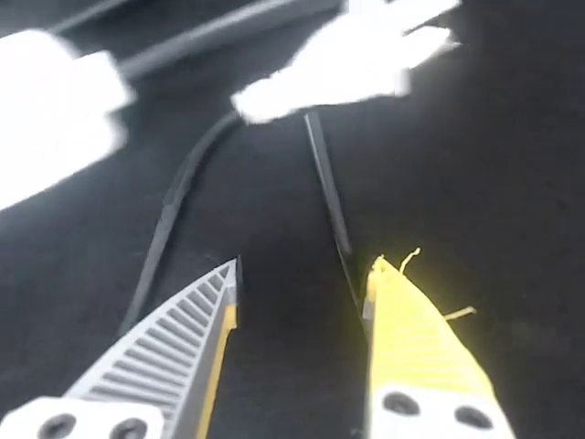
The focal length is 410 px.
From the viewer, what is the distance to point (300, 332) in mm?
128

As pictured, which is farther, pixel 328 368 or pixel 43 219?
pixel 328 368

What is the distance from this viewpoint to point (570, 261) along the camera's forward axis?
0.441 feet

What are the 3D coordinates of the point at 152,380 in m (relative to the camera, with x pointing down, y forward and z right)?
(0.033, 0.082, -0.025)

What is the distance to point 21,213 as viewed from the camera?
0.356 feet

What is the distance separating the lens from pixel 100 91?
9.6cm

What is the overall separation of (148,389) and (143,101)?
0.225ft

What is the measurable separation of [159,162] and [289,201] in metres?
0.037

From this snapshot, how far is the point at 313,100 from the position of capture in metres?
0.112

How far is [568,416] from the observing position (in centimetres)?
15.0

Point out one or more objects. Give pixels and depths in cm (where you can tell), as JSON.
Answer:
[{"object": "thin black cable", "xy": [328, 197]}, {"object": "plug", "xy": [352, 54], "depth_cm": 11.1}, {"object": "socket", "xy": [50, 101], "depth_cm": 9.1}]

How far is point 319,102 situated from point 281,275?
0.165 ft

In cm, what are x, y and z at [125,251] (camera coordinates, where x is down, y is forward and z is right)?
(1.1, 11.5, -4.3)

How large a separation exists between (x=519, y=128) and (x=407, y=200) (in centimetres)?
3.9

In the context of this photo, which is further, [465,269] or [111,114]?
[465,269]

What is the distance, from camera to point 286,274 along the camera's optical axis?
0.123m

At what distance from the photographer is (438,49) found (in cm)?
11.4
